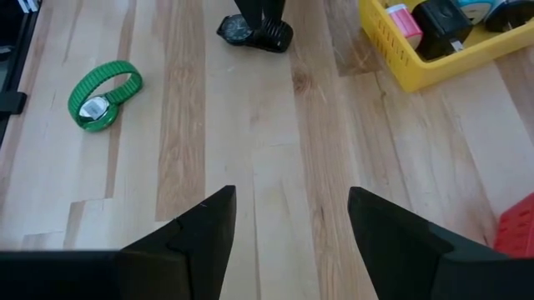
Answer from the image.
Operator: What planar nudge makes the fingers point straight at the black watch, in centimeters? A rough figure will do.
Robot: 1 centimetre to the left, 7 centimetres up
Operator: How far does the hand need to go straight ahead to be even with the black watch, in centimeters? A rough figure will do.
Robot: about 19 centimetres
